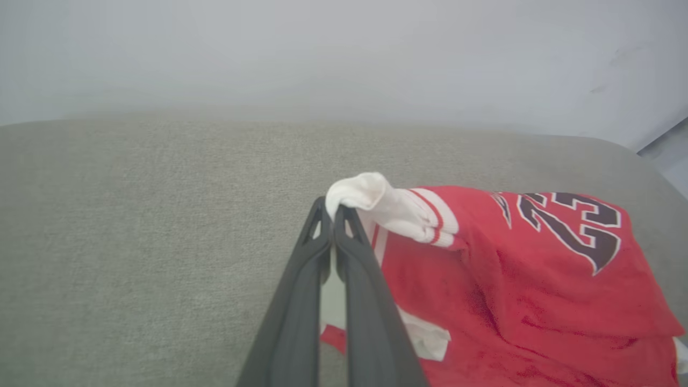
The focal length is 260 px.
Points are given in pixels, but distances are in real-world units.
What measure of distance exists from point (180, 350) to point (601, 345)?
31.6cm

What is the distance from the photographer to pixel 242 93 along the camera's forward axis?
1.553 feet

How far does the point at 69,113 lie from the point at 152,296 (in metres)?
0.49

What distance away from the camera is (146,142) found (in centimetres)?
28.1

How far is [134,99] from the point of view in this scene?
1.476 ft

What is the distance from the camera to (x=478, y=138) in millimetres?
400

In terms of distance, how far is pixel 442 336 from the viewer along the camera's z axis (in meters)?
0.19

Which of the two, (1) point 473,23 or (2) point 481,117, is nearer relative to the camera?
(1) point 473,23

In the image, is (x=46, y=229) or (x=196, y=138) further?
(x=196, y=138)

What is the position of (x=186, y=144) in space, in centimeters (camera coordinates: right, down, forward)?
(-17.1, -4.7, 28.8)

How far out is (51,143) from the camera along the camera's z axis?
0.855 ft

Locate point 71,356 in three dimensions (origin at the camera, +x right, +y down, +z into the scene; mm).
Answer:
(-171, 108, 155)

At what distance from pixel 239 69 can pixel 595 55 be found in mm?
724

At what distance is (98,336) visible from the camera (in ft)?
0.54

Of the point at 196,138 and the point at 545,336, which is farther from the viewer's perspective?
the point at 196,138

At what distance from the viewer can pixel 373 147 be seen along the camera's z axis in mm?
336

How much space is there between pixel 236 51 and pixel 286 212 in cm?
31.3

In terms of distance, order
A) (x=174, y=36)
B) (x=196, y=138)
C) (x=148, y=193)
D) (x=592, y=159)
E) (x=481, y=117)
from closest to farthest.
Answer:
(x=148, y=193)
(x=196, y=138)
(x=174, y=36)
(x=592, y=159)
(x=481, y=117)

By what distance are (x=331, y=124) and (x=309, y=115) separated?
190mm

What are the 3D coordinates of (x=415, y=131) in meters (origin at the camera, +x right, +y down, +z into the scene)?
(0.108, -0.080, 0.383)

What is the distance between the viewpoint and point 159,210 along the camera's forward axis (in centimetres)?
22.7

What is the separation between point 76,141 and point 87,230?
0.13 m

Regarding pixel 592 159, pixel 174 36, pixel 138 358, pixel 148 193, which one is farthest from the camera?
pixel 592 159
